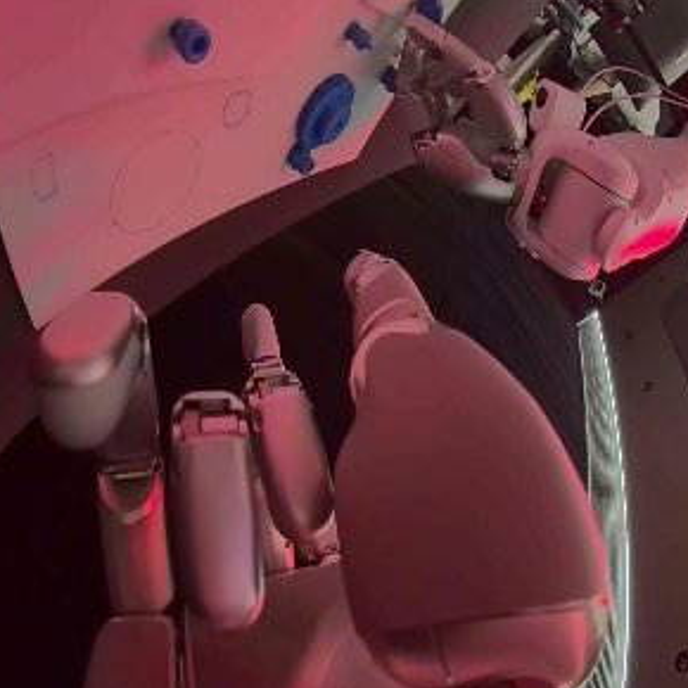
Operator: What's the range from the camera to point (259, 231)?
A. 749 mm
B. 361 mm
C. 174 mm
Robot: B
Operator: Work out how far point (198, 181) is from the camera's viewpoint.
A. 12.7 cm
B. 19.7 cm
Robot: B
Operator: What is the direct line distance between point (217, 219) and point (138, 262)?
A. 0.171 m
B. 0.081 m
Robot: B
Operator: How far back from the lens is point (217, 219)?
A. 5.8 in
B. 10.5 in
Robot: B
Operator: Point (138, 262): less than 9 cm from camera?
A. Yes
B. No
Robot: B
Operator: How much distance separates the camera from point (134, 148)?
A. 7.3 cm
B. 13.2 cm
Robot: B
